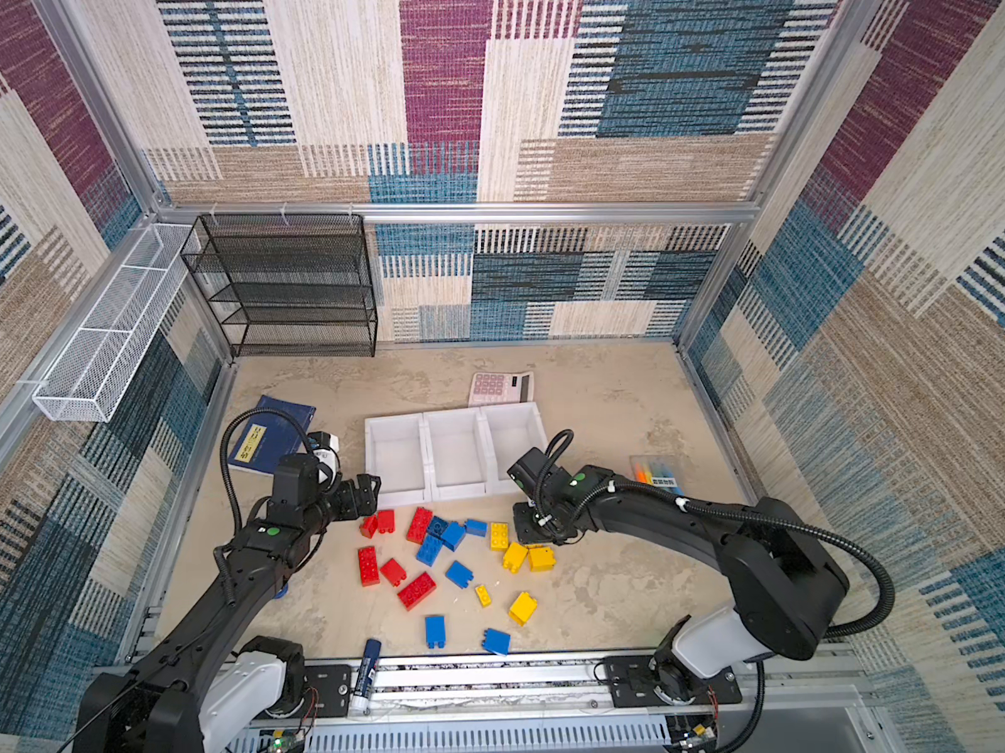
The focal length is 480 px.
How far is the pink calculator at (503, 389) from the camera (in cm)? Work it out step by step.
True span ≈ 15.1 cm
Edges: (470, 389), (536, 389)
Span in pixels = 536 − 470 = 66 px
Distance from the camera = focal length × true span / span in pixels = 480 × 15.1 / 66 = 109.8 cm
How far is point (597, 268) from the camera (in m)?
1.107
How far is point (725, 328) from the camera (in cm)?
109.5
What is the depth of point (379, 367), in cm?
118.9
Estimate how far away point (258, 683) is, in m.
0.593
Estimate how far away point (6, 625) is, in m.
0.626
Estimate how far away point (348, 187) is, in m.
0.939
